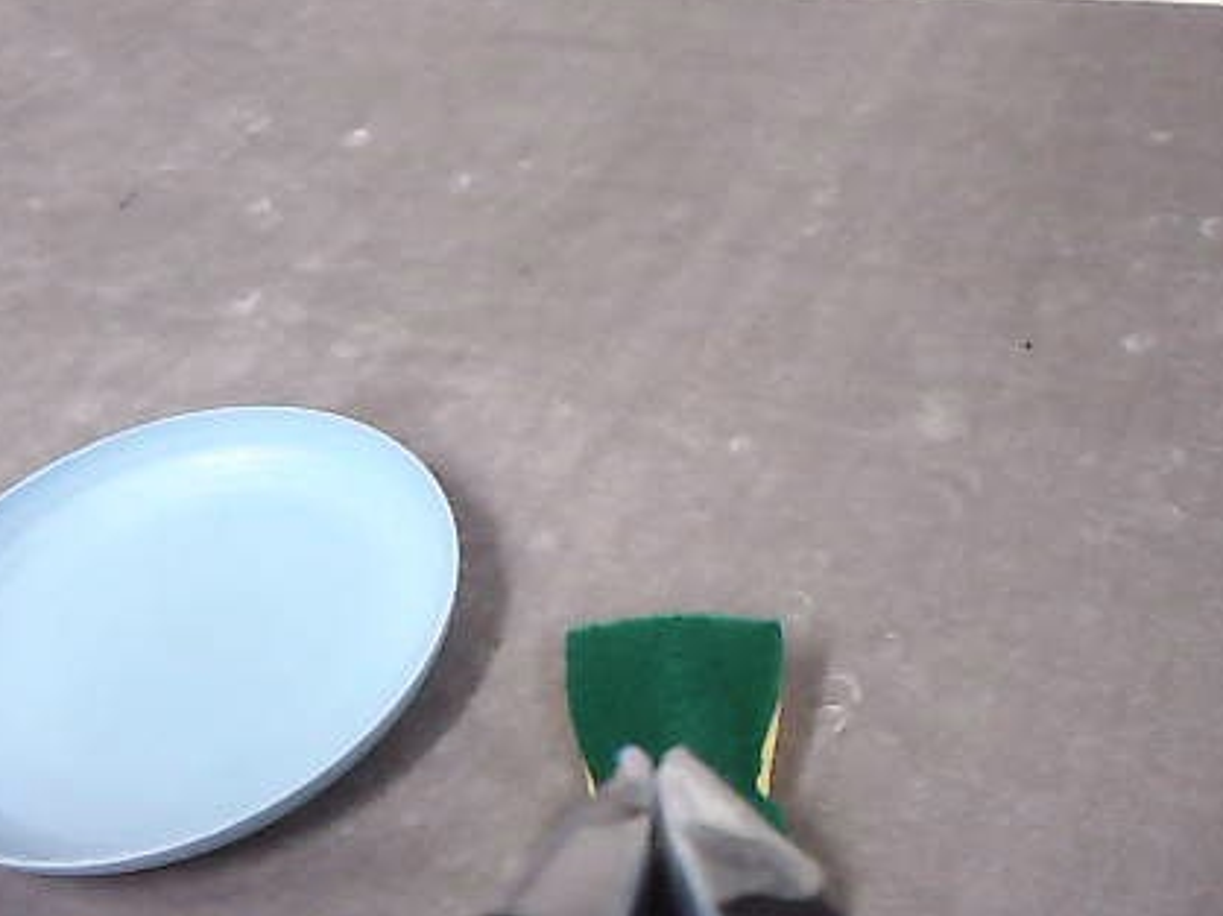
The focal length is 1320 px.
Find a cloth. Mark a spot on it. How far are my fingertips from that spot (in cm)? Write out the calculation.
Where the fingertips would meet: at (656, 795), depth ≈ 13.4 cm
Cloth: at (677, 689), depth ≈ 38.6 cm
Forward = object depth - fingertip depth = 38.6 - 13.4 = 25.2 cm
Right of the fingertips ≈ 0.6 cm
Down from the fingertips ≈ 1.8 cm
Distance = sqrt(forward^2 + right^2 + down^2) = sqrt(25.2^2 + 0.6^2 + 1.8^2) = 25.3 cm
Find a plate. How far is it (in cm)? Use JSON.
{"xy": [162, 633], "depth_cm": 46.9}
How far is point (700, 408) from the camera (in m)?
0.520
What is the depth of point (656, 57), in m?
0.718
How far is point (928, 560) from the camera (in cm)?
45.3
